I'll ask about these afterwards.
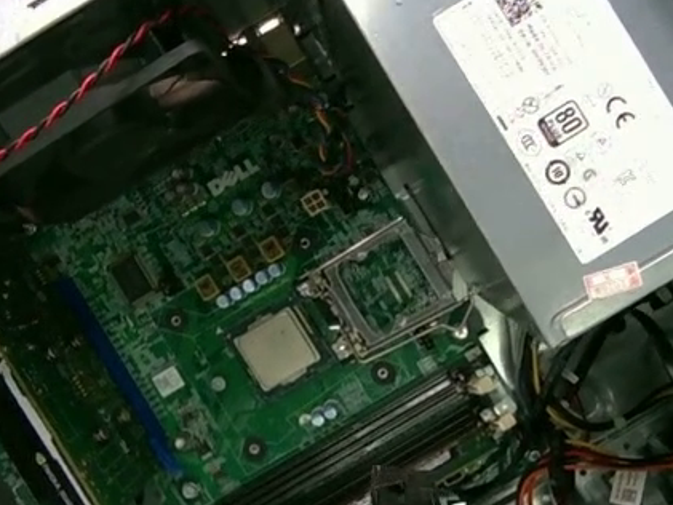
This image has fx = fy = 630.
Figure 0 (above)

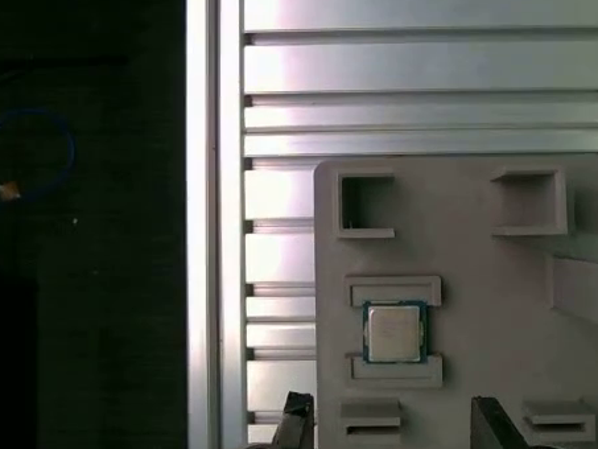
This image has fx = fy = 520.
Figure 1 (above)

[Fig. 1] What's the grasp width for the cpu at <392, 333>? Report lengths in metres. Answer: Side to side, the width of the cpu at <392, 333> is about 0.037 meters.
